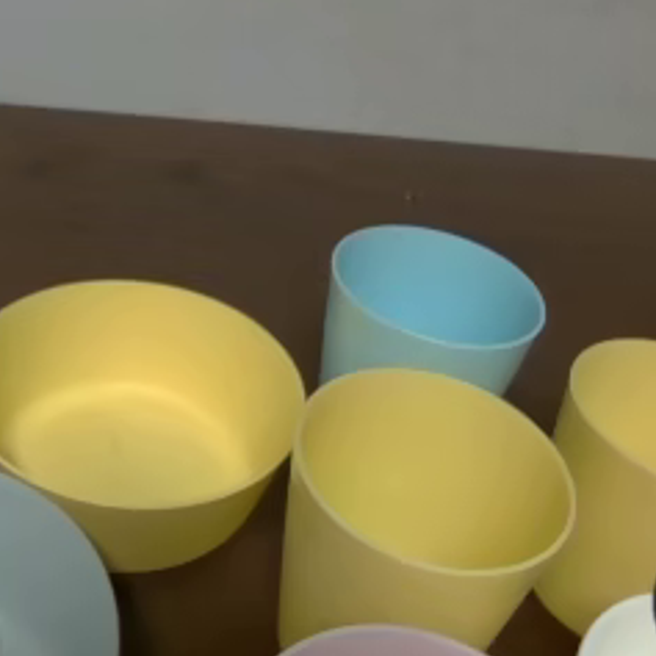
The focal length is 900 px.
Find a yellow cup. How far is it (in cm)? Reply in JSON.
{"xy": [430, 510], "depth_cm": 28.4}
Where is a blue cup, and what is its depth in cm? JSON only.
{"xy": [435, 305], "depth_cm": 35.3}
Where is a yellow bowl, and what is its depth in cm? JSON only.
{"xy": [128, 391], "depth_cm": 36.6}
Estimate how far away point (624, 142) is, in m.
0.654
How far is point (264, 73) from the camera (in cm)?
60.1
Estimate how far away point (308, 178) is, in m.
0.566
